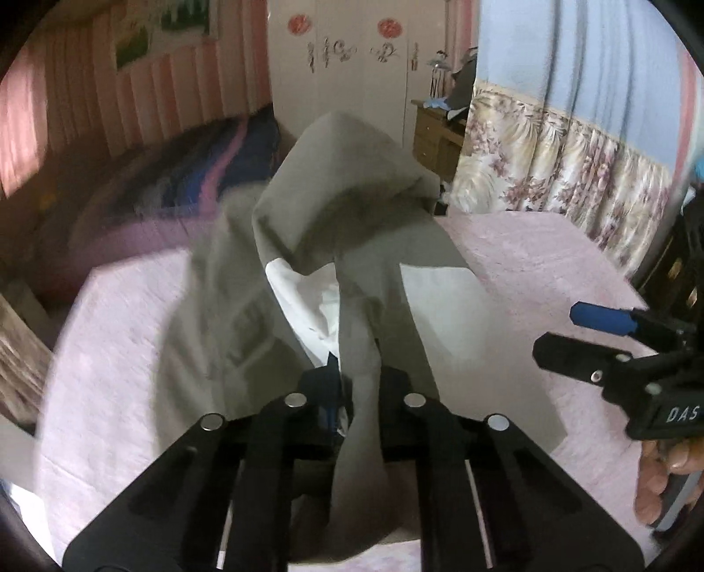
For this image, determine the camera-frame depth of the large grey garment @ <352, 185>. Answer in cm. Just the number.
16.2
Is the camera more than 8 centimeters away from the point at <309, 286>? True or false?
true
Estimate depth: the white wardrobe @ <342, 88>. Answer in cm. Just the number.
192.5
